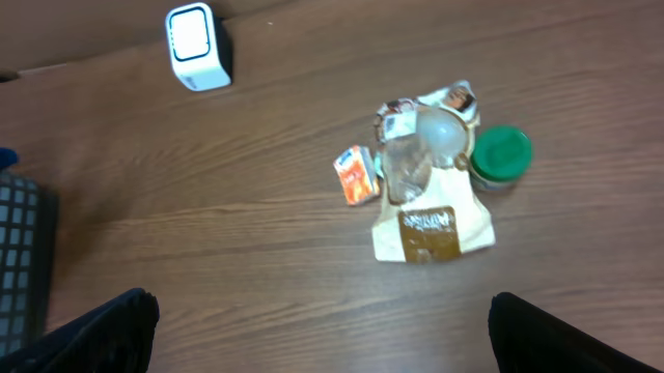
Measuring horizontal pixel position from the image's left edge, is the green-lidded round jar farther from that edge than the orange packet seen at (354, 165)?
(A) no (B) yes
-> (B) yes
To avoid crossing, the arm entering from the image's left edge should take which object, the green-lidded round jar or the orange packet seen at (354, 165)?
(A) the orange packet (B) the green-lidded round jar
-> (A) the orange packet
